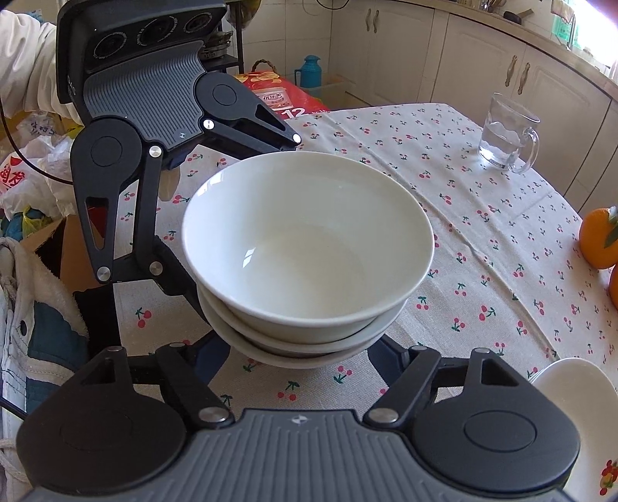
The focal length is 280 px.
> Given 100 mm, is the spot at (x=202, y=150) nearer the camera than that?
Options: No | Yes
No
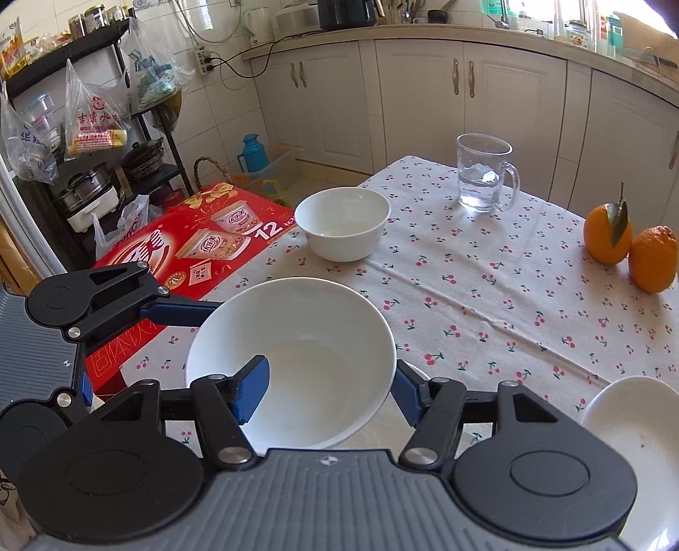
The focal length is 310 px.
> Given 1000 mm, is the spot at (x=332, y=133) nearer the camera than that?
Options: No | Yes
No
